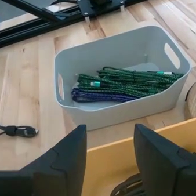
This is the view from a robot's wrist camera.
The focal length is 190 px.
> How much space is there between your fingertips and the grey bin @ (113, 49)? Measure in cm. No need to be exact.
Around 27 cm, I'd say.
